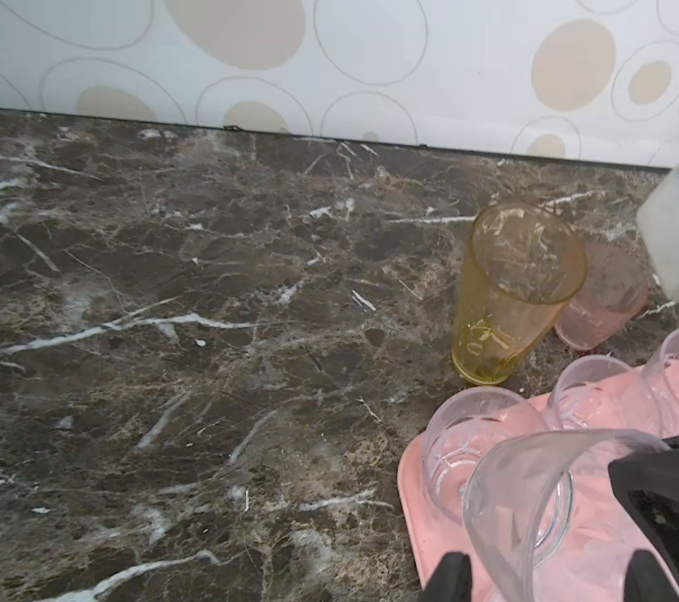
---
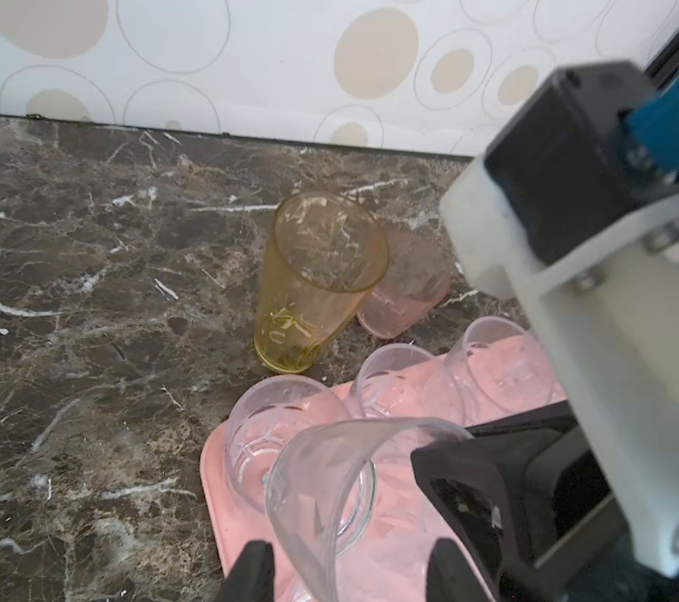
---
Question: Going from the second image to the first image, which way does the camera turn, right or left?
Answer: Left

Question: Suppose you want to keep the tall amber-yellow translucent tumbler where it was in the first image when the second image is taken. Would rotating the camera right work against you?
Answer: Yes

